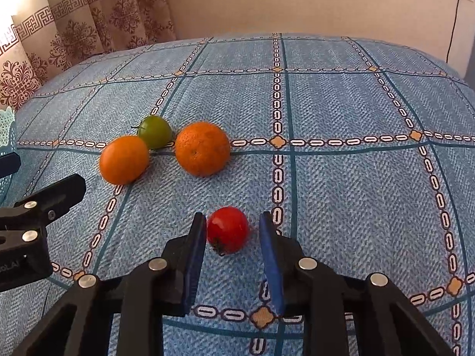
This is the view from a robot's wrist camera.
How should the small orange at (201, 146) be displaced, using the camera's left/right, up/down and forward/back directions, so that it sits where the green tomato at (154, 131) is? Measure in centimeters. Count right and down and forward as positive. [-4.4, -1.5, +3.2]
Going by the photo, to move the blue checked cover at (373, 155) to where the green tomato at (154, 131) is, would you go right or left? left
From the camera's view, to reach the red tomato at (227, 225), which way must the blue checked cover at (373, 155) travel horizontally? left
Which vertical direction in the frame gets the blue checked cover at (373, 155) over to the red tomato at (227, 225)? down
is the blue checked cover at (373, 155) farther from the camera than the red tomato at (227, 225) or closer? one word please farther
